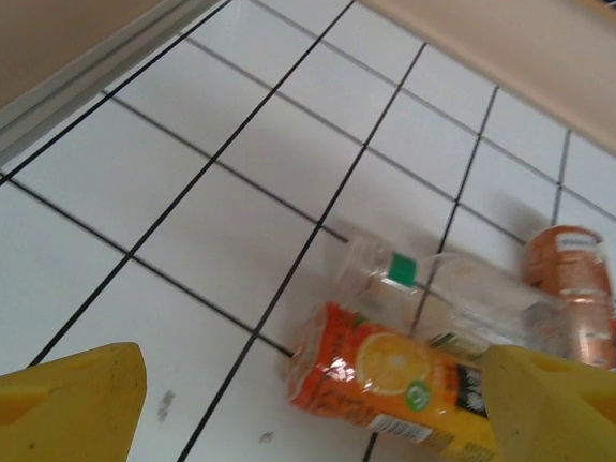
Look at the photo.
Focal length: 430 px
Would the brown-labelled bottle at column 572, row 284 have to move rightward in the image to sit directly above or below the orange-labelled bottle at column 395, row 374?
no
If I tell the robot to shift its gripper leftward in the camera frame, will that help it reach the brown-labelled bottle at column 572, row 284?
no
Scanning upward from the bottom edge of the image, which of the orange-labelled bottle at column 395, row 374 or the brown-labelled bottle at column 572, row 284 do you hit last?
the brown-labelled bottle
